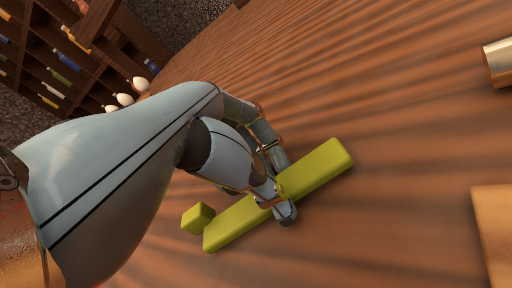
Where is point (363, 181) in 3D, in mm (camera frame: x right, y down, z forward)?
(73, 26, 163)

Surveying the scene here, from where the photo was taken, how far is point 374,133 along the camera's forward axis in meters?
0.181

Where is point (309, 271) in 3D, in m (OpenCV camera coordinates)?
(0.034, 0.080, 0.150)

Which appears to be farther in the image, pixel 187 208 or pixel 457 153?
pixel 187 208

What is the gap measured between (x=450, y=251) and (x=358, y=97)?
13.9 centimetres

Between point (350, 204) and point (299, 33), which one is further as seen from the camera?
point (299, 33)

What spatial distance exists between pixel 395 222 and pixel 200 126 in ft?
0.391

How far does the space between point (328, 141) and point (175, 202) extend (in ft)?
0.755

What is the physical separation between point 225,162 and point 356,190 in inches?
3.85

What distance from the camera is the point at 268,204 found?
16.6 cm

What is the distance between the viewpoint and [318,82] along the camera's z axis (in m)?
0.273

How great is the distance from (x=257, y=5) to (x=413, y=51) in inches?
28.44

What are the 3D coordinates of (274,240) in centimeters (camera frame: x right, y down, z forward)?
(1.4, 7.3, 18.1)

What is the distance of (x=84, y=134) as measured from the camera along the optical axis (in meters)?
0.063

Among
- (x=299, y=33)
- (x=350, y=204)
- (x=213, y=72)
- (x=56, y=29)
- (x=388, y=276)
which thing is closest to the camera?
(x=388, y=276)

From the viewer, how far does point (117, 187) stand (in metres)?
0.060

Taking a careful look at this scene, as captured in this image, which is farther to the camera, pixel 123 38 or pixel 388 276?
pixel 123 38

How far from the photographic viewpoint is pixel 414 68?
0.193 meters

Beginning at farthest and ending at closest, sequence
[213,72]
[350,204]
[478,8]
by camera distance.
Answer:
[213,72] > [478,8] > [350,204]

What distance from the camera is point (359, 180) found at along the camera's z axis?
165 mm

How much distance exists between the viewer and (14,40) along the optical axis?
1947 millimetres

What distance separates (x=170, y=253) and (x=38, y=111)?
12.913 ft

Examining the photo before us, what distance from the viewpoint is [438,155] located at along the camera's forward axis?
0.464 feet
